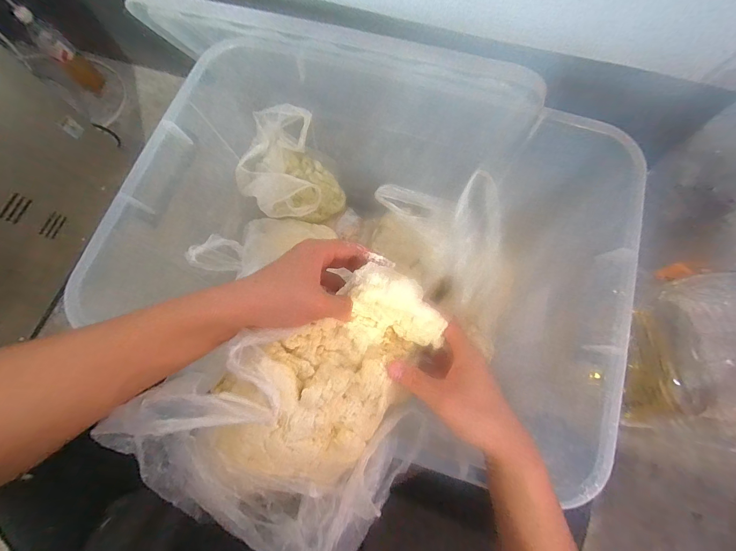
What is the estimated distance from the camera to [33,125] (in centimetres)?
63.8

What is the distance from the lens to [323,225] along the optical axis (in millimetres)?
738

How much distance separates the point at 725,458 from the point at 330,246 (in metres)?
0.941

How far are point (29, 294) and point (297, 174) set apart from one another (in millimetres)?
640

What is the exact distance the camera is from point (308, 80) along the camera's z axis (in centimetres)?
55.3

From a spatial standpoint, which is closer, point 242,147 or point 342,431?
point 342,431

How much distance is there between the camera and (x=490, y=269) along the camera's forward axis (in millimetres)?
617

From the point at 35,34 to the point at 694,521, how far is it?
1.935 metres

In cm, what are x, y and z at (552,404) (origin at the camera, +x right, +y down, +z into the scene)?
(25.9, 18.2, 45.1)

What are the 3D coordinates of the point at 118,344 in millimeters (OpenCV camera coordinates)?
(-186, 52, 240)

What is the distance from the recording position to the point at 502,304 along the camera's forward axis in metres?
0.673

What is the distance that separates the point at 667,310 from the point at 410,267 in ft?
1.612

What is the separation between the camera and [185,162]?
52.3 centimetres

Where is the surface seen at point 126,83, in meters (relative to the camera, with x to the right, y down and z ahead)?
(-0.757, -0.604, 1.011)

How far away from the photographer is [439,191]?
0.675m

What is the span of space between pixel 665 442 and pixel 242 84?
109.5 centimetres

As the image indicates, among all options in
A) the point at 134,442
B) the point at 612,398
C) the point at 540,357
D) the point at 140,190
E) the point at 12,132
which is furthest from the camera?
the point at 12,132

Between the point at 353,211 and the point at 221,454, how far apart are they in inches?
23.33

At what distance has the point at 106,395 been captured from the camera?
0.807 ft

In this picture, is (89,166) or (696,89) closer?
(696,89)

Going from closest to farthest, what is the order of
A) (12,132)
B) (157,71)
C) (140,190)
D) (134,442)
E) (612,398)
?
(134,442), (612,398), (140,190), (12,132), (157,71)

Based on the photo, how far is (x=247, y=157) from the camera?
60.5 cm

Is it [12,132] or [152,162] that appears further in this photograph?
[12,132]
